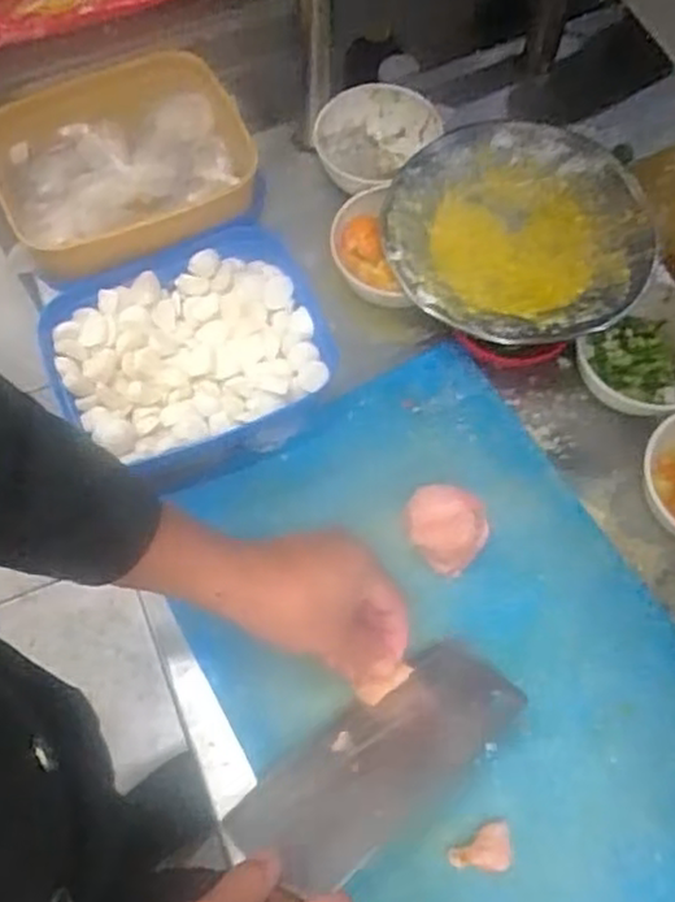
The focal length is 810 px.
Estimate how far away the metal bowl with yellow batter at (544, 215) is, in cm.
64.9
